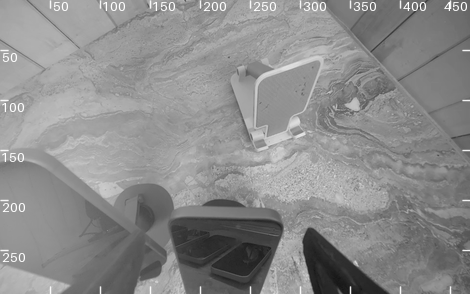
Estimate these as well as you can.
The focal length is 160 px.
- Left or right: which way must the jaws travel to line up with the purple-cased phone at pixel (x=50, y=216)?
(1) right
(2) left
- 2
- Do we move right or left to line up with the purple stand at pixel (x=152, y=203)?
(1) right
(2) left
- 2
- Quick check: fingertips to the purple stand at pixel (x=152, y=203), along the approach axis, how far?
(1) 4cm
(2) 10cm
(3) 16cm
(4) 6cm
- 2
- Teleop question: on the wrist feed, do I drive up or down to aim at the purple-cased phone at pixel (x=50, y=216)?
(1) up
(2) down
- 1
